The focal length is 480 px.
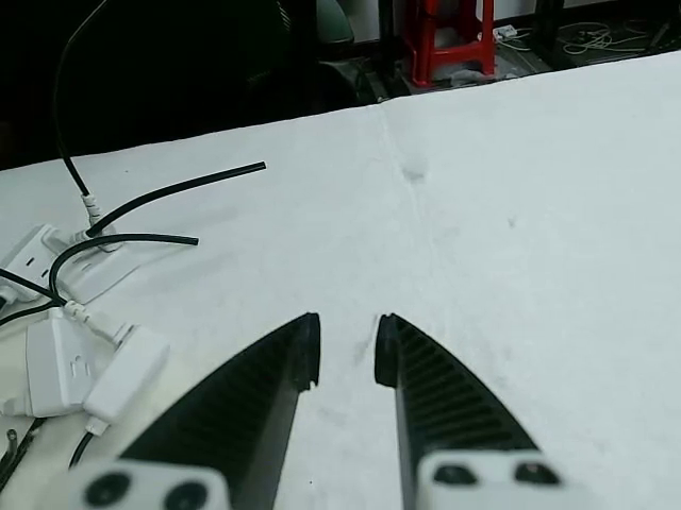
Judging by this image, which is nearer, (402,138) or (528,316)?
(528,316)

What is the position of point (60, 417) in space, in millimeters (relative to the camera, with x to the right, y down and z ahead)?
(-157, 88, 260)

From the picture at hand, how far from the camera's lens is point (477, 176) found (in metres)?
0.362

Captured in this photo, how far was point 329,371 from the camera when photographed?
0.865 feet

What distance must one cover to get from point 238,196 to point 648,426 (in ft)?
0.984

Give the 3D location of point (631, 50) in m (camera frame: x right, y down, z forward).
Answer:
(0.859, -0.628, 1.469)

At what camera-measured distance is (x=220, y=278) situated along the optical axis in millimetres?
317

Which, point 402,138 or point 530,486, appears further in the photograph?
point 402,138

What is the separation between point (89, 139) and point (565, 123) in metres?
0.496

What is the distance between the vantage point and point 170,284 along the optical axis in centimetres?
31.9

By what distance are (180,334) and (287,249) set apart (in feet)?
0.290

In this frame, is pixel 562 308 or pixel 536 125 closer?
pixel 562 308

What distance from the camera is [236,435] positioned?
0.089m

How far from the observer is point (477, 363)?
259 mm

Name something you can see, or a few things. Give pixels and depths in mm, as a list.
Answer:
- outlet blocks (53, 372): 233 mm

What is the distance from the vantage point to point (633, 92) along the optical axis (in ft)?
1.371

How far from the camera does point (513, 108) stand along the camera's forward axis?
16.49 inches

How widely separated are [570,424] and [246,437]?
0.647ft
